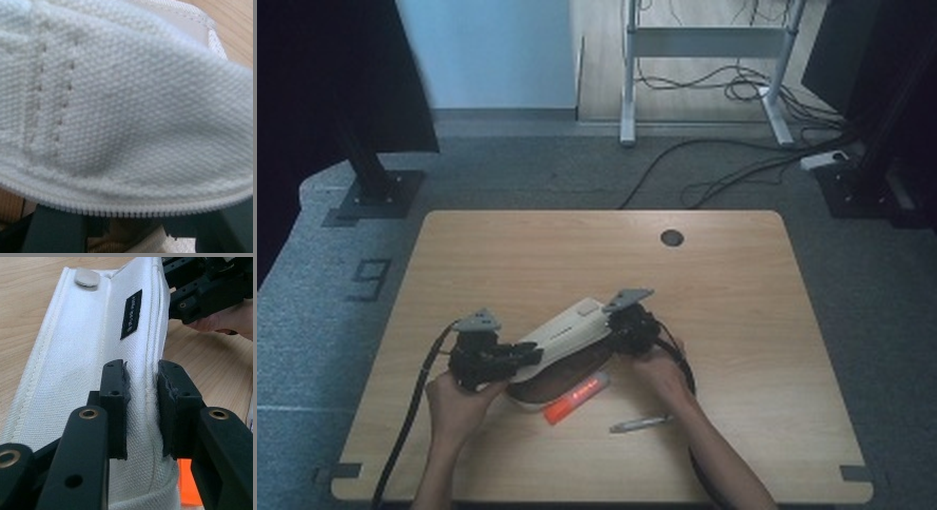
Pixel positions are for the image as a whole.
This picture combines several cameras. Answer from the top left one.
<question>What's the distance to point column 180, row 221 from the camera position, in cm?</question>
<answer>6.9 cm</answer>
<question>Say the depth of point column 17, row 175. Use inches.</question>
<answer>1.7 in</answer>
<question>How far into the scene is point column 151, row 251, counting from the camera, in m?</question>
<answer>0.091 m</answer>
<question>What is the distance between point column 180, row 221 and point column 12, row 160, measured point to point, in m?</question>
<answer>0.047 m</answer>
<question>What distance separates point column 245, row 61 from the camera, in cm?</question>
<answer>15.7 cm</answer>
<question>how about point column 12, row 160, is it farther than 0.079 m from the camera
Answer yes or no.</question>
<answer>no</answer>
